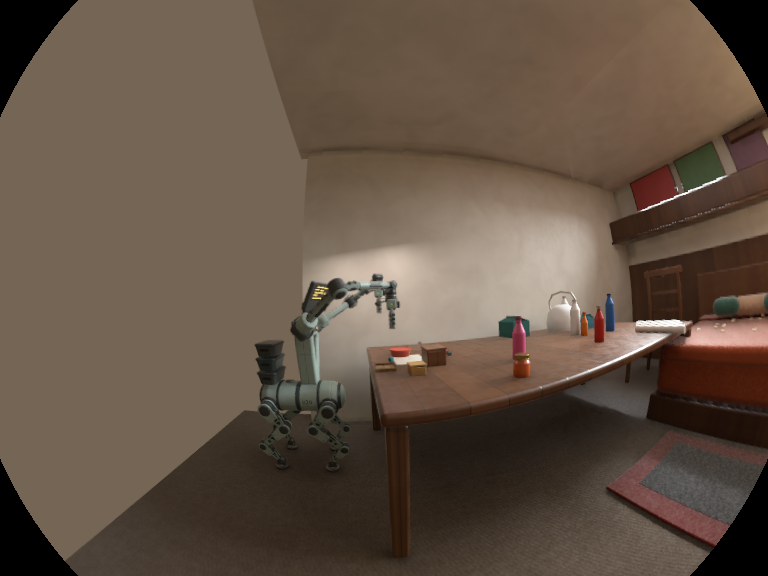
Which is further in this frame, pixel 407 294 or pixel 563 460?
pixel 407 294

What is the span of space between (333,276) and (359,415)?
1.31 metres

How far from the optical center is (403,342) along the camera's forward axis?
2.24m

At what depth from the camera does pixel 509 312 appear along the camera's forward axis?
2.37m

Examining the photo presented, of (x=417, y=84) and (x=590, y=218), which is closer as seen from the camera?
(x=417, y=84)

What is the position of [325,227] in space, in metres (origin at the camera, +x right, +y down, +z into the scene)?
(-0.545, -0.563, 2.271)

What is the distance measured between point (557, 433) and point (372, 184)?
274.0cm

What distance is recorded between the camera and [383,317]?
88.36 inches

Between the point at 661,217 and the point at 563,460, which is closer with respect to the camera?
the point at 563,460

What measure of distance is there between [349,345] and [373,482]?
1.21 metres

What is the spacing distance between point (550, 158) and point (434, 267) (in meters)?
2.05

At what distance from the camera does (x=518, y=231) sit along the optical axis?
2.47m

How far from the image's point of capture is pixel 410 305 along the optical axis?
227.8cm

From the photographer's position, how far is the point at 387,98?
1647 millimetres

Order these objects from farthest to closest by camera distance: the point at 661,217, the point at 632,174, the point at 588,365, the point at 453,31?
the point at 632,174 → the point at 661,217 → the point at 453,31 → the point at 588,365

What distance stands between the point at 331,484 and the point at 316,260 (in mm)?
1798

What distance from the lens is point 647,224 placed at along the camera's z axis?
1.97 meters

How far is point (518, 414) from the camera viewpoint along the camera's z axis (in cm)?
188.7

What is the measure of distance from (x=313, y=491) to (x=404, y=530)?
0.71 m

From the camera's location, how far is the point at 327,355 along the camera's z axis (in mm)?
2164

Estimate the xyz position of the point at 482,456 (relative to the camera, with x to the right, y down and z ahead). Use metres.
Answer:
(0.661, 1.131, 1.349)

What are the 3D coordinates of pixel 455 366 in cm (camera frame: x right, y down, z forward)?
(35.0, 38.4, 116.6)

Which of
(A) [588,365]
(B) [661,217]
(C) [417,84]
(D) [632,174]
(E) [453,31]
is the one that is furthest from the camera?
(D) [632,174]
